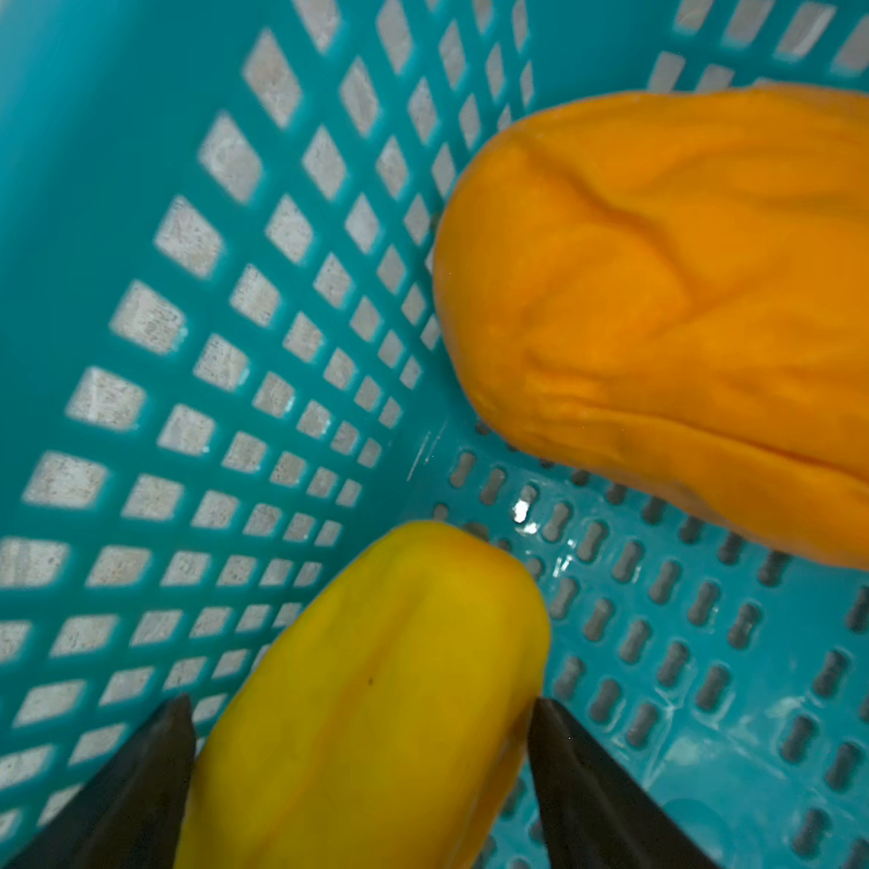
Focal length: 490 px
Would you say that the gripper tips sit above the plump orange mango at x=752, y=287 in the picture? No.
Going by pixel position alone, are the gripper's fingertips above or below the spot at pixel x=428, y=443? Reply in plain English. The gripper's fingertips appear below the spot at pixel x=428, y=443 in the 2D image.
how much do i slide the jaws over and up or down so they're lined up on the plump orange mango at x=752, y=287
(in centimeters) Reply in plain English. The lateral and vertical move bringing the gripper in line with the plump orange mango at x=752, y=287 is 5.1 cm to the right and 7.6 cm up.
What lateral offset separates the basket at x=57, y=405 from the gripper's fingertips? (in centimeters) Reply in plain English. To be in line with the basket, the fingertips should slide 3.5 cm to the left.
